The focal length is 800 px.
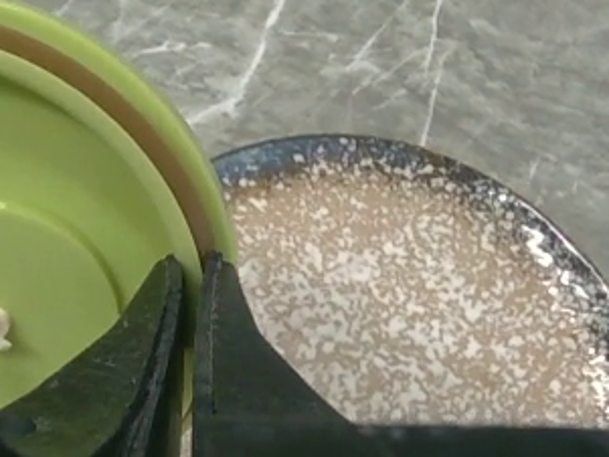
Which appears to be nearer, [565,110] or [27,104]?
[27,104]

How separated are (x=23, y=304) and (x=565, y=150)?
393 mm

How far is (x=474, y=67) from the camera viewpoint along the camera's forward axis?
498mm

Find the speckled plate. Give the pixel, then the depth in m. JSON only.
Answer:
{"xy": [571, 257], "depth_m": 0.422}

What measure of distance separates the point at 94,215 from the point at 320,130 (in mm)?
321

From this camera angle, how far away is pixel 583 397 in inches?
15.78

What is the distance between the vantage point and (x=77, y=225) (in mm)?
148

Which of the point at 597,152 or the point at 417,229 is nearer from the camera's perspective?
the point at 417,229

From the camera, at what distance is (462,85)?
1.608ft

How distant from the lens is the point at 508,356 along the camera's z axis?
0.406 meters

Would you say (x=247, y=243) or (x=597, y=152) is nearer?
(x=247, y=243)

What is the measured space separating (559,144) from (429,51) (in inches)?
3.74

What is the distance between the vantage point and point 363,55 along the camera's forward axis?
0.489 metres

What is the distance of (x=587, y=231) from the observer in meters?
0.457

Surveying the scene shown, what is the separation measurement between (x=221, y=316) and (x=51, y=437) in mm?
44

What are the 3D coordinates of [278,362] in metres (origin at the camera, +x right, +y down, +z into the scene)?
(-0.003, 0.016, 0.097)

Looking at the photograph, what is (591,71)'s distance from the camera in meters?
0.511

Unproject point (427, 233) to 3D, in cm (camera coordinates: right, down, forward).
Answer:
(6.4, 0.2, 42.9)
